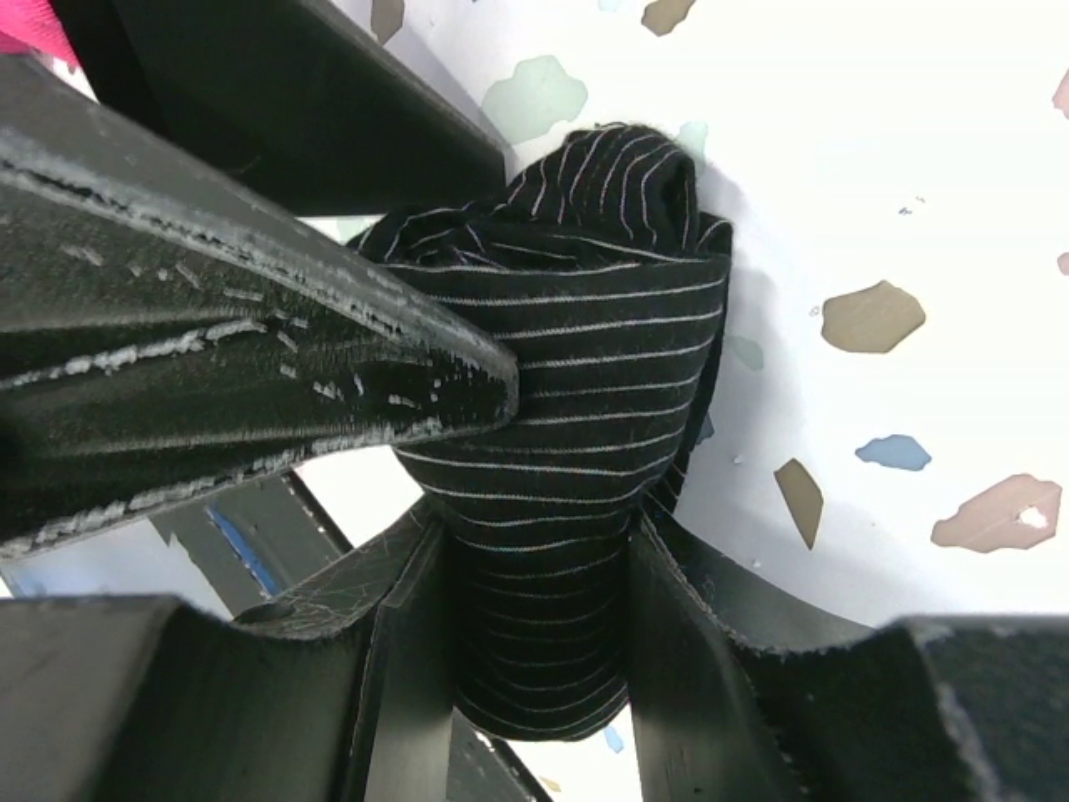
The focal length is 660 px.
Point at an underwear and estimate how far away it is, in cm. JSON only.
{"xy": [577, 403], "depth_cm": 9.8}
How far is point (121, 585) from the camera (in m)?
0.413
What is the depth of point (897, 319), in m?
0.108
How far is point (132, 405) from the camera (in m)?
0.070
